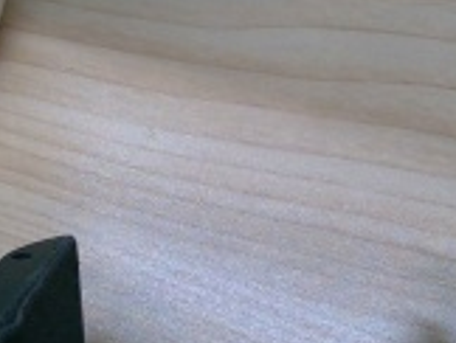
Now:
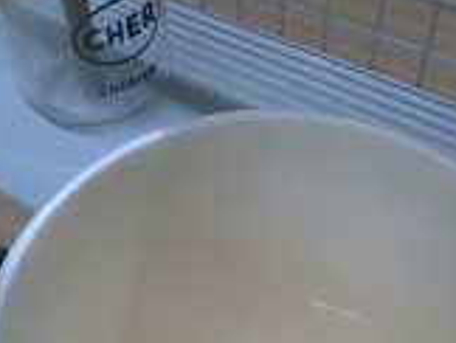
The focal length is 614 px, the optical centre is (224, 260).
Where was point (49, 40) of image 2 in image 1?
out of view
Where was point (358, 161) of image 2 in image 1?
out of view
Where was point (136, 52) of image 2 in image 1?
out of view
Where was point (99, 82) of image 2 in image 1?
out of view
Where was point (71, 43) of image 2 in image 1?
out of view
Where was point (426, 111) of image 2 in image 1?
out of view
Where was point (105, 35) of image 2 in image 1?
out of view
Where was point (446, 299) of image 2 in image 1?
out of view
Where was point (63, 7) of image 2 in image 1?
out of view
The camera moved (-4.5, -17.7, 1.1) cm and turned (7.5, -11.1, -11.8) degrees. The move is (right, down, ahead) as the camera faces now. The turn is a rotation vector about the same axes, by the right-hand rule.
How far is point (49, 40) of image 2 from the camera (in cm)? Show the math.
Match in image 1: out of view, so can't triangulate
Estimated depth: about 23.2 cm
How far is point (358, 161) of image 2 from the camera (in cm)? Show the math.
Match in image 1: out of view, so can't triangulate
Estimated depth: about 10.0 cm
